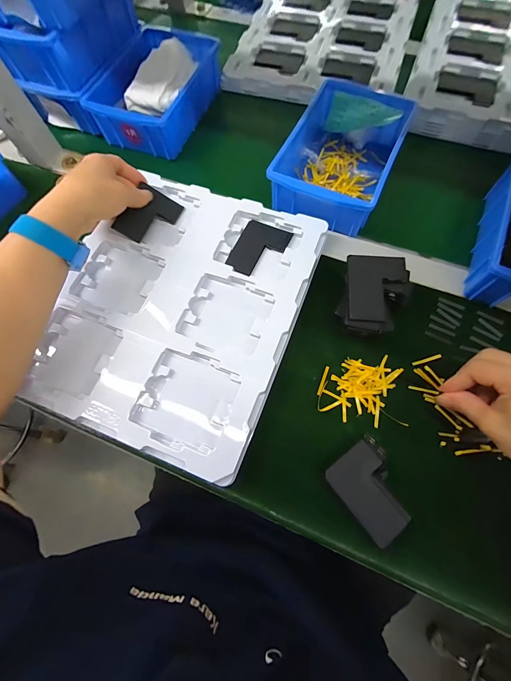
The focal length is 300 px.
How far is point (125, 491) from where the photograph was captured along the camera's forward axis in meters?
0.893

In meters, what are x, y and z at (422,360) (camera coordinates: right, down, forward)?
(0.186, 0.022, 0.329)

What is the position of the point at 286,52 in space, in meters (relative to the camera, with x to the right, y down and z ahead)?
(0.055, -0.515, 0.529)

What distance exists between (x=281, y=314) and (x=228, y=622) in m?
0.275

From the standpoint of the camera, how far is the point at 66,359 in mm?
326

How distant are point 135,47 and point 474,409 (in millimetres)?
685

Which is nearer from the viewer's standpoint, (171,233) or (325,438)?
(325,438)

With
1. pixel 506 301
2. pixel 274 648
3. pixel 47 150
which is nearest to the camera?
pixel 274 648

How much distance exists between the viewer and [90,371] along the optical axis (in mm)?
317

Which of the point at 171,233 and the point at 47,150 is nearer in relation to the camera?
the point at 171,233

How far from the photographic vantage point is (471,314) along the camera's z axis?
0.346 m

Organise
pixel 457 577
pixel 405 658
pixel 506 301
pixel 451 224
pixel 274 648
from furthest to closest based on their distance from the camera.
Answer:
pixel 405 658 > pixel 451 224 > pixel 506 301 > pixel 457 577 > pixel 274 648

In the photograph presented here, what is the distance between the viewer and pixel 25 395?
0.298 metres

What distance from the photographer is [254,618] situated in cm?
24.9

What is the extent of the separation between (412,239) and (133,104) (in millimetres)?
530

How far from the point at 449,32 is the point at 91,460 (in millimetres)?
1338

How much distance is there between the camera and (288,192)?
0.373 meters

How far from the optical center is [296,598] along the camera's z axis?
0.922ft

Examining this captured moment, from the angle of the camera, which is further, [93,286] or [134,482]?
[134,482]

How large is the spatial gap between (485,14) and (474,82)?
0.189 m

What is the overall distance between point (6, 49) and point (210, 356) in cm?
51.1

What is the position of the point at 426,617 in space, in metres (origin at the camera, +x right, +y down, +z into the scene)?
(0.453, 0.734, 0.786)

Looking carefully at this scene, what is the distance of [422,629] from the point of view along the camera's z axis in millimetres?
779
